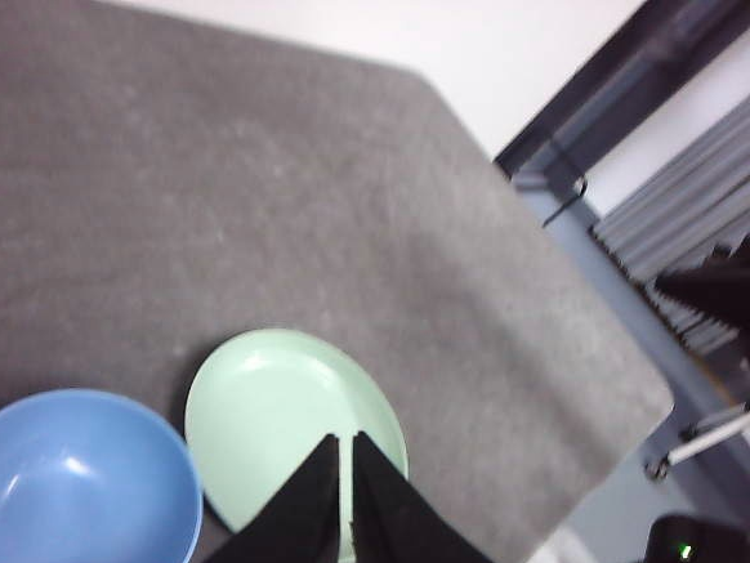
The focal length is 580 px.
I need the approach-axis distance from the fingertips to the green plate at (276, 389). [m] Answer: 0.346
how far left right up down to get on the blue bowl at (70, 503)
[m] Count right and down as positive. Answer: [-0.177, +0.174]
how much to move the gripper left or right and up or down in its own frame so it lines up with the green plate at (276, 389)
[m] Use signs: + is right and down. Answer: [-0.063, +0.172]
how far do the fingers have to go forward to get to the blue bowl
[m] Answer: 0.202
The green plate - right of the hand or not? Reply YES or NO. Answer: NO
